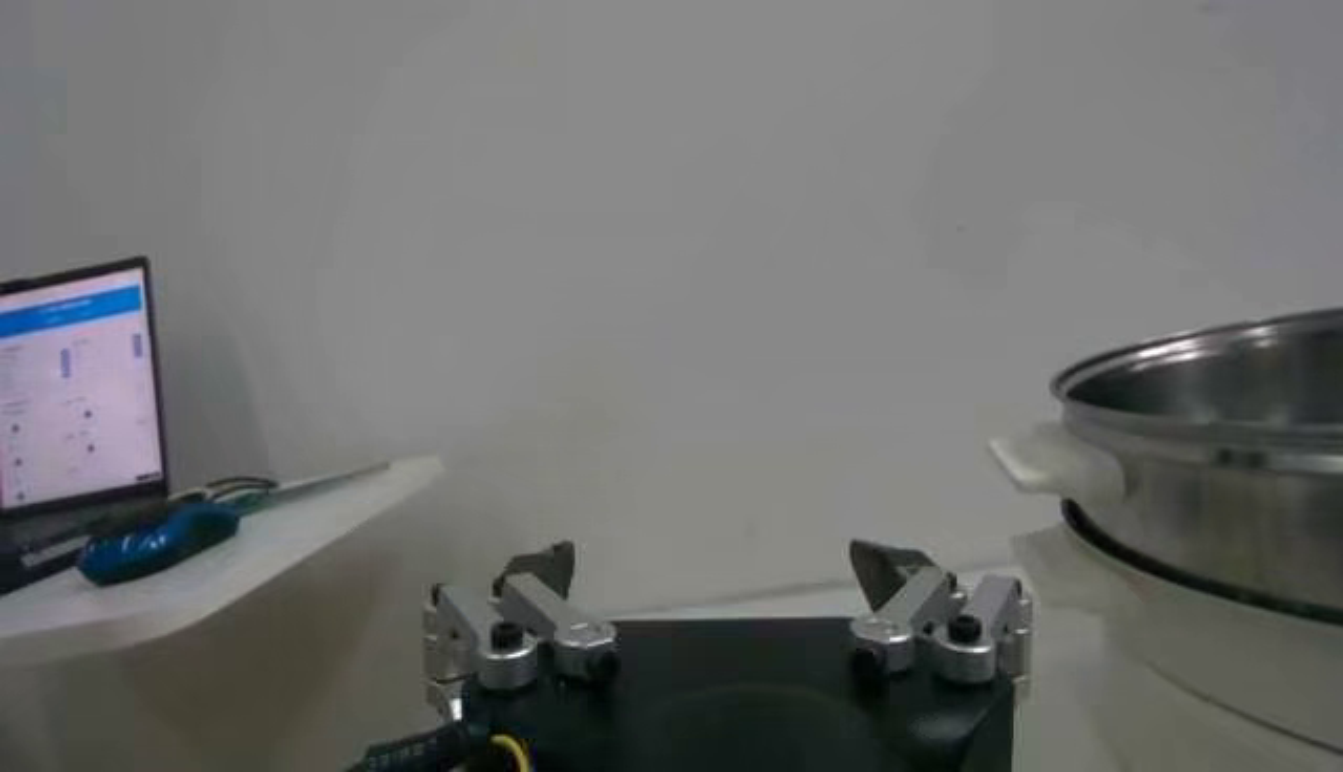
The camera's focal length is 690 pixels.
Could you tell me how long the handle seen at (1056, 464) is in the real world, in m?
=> It measures roughly 0.073 m.
